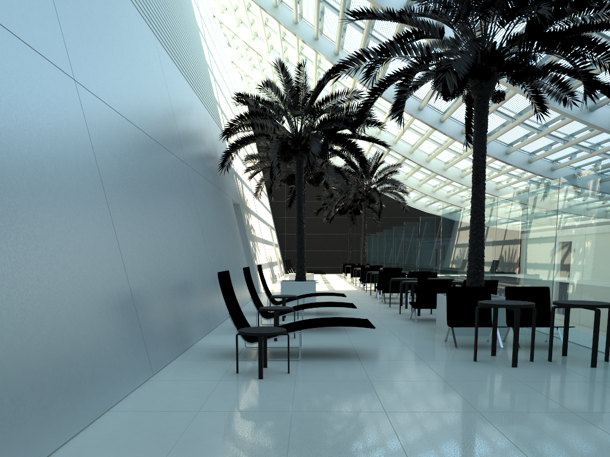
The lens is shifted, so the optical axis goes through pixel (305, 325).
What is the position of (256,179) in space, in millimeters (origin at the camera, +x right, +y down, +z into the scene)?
(-2833, -8509, 30310)

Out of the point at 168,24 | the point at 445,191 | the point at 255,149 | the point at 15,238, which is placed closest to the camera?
the point at 15,238

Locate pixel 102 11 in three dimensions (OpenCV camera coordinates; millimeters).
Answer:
(-2752, -4270, 7067)

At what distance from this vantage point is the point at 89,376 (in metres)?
4.38

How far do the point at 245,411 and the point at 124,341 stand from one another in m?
1.62

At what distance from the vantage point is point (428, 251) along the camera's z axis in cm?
1723

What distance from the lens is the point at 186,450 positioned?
365 centimetres

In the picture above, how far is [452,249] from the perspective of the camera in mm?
14400

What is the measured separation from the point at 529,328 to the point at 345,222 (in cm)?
3117

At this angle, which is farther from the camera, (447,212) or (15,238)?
(447,212)

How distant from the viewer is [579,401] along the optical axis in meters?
4.90

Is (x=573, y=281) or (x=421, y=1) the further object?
(x=573, y=281)

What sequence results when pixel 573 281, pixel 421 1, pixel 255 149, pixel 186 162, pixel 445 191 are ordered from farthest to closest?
1. pixel 255 149
2. pixel 445 191
3. pixel 186 162
4. pixel 573 281
5. pixel 421 1

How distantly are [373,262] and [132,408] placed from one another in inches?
1089

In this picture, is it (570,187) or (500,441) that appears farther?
(570,187)

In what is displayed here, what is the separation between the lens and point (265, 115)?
1440 cm

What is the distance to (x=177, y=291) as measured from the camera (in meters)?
7.75

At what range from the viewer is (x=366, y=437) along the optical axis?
392cm

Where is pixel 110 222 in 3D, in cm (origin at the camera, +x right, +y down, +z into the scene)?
(-211, -112, 564)

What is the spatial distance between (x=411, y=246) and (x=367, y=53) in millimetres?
11653

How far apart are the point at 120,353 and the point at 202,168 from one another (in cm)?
832

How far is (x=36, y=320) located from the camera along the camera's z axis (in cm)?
376

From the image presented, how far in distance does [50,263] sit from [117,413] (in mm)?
1370
